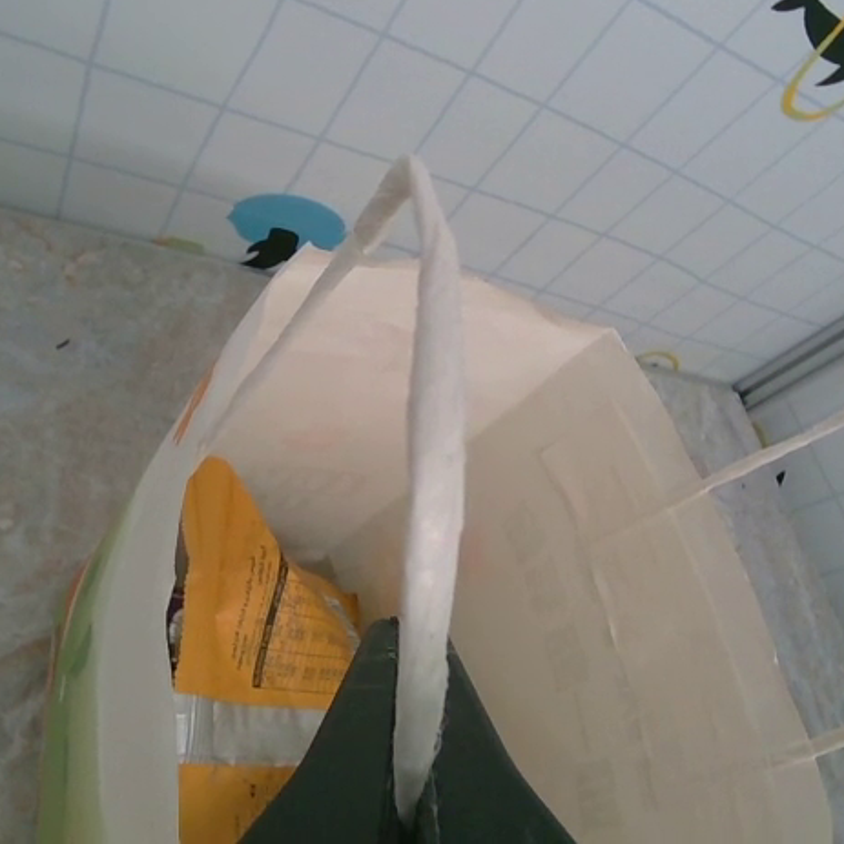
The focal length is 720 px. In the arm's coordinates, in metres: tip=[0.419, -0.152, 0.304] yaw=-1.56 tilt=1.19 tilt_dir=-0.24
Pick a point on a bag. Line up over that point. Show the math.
Bag: at (609, 635)
Where the gripper would land: (405, 655)
Gap right in the picture ≈ 0.140 m
Gap up in the picture ≈ 0.053 m
Picture right, in the arm's axes = (cos(yaw), sin(yaw)) = (cos(-1.56), sin(-1.56)) = (0.011, -1.000)
Picture up, in the arm's axes = (-sin(yaw), cos(yaw)) = (1.000, 0.011)
Move = gap right · picture right + gap up · picture up = 0.140 · (0.011, -1.000) + 0.053 · (1.000, 0.011) = (0.055, -0.139) m
Target = tip + move = (0.419, -0.152) + (0.055, -0.139) = (0.474, -0.291) m
Length of the move = √(0.055² + (-0.139)²) = 0.149 m
Lined up to begin with (within 0.02 m)? 0.149 ≥ 0.02, so no
